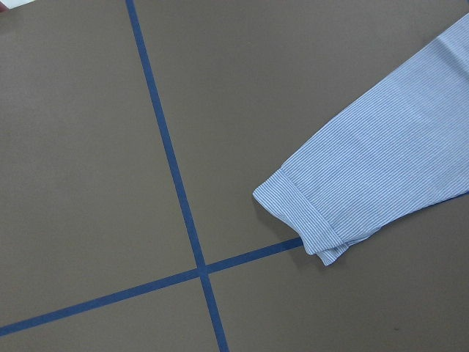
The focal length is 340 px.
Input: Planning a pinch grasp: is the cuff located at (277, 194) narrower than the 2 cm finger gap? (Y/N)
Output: N
